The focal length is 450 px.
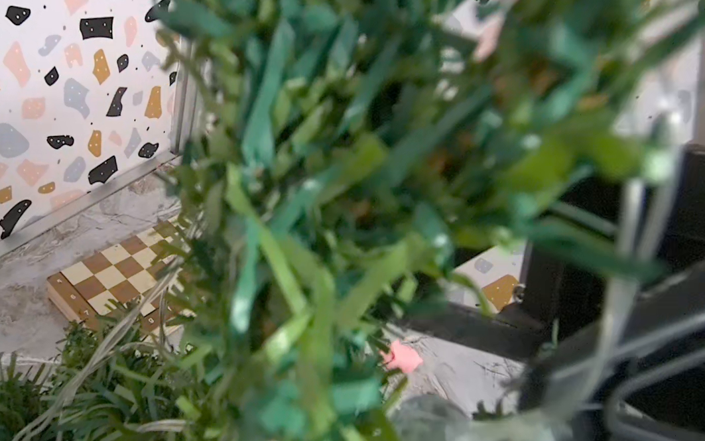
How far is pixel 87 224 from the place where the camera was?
1.740 ft

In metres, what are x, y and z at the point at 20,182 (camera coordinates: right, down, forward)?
(-0.404, -0.047, 0.475)

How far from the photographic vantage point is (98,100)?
549 millimetres

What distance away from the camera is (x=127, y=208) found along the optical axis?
0.579 meters

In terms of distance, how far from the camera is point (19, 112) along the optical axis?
0.441 meters

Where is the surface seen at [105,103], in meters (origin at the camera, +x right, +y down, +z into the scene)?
(-0.337, -0.151, 0.565)

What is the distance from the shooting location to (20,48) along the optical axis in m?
0.417

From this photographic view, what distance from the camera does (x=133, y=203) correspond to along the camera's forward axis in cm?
59.2

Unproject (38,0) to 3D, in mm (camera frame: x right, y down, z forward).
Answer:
(-323, -215, 418)

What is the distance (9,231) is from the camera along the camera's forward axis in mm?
482

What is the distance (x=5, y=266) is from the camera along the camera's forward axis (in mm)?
434

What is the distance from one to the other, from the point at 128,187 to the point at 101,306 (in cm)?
24.9

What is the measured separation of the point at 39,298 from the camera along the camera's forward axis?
42.3 centimetres
